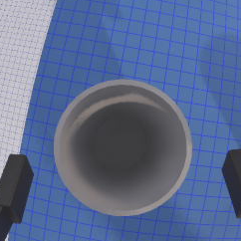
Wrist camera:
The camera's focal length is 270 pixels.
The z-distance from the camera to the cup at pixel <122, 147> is 238 millimetres.
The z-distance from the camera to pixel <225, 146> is 244 millimetres.
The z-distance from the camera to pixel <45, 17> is 1160 millimetres.
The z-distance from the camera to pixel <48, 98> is 243 millimetres.
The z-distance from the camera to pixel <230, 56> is 249 millimetres.
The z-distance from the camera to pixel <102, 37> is 248 millimetres.
